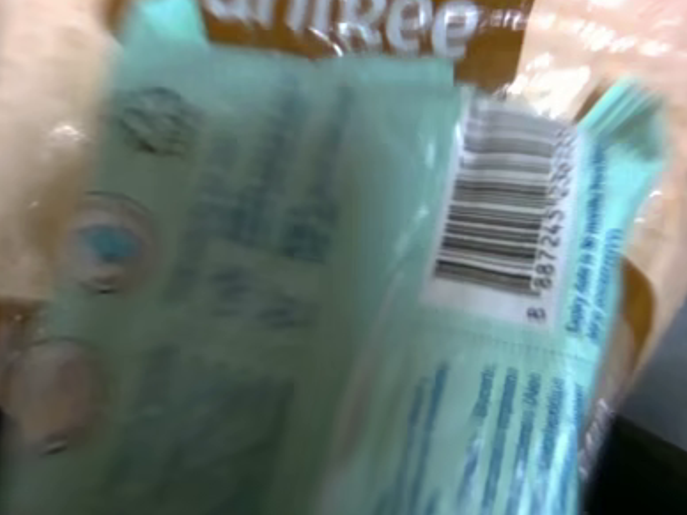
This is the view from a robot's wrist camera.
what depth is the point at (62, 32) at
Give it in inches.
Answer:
3.5
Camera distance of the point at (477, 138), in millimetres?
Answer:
76
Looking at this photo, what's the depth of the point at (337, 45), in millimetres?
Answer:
87
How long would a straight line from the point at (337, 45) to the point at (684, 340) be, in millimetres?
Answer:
78
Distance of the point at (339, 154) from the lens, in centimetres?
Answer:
7.7
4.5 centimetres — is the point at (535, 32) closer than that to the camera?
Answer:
No.
